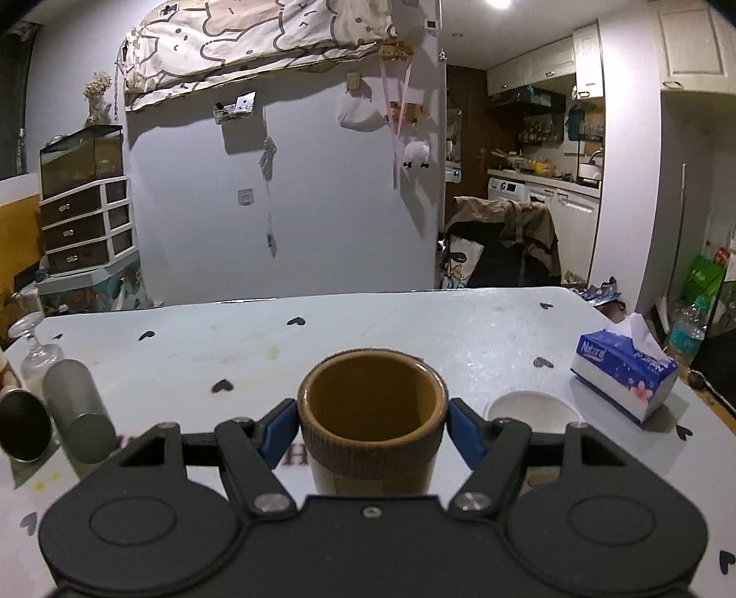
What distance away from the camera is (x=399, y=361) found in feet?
0.47

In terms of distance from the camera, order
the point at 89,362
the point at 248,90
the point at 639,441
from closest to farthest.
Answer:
the point at 639,441
the point at 89,362
the point at 248,90

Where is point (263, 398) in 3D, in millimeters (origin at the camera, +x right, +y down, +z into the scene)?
(-117, 83, 338)

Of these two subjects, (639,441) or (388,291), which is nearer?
(639,441)

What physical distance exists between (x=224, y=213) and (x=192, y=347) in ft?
2.53

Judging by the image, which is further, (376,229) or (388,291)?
(388,291)

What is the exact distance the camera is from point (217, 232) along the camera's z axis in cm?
106.2

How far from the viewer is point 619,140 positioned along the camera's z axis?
121.4 centimetres

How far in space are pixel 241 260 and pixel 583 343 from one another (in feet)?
3.53

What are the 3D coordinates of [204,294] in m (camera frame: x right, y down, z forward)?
(-0.633, -0.091, 1.150)

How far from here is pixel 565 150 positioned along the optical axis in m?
2.24

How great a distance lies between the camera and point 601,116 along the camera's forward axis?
1471 mm

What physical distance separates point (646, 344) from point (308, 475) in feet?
1.18

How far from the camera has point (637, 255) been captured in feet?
4.11

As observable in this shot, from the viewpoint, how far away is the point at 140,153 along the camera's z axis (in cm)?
88.7

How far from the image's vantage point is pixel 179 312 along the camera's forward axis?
1.722 ft

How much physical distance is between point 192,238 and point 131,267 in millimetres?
261

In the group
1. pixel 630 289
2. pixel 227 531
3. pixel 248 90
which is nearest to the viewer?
pixel 227 531

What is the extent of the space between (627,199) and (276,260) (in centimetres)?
162.4

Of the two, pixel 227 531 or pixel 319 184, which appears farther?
pixel 319 184

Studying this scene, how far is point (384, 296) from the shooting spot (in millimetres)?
565

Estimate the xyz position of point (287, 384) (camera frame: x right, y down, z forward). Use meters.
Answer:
(-0.096, 0.071, 0.360)

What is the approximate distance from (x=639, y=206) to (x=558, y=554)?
5.786ft
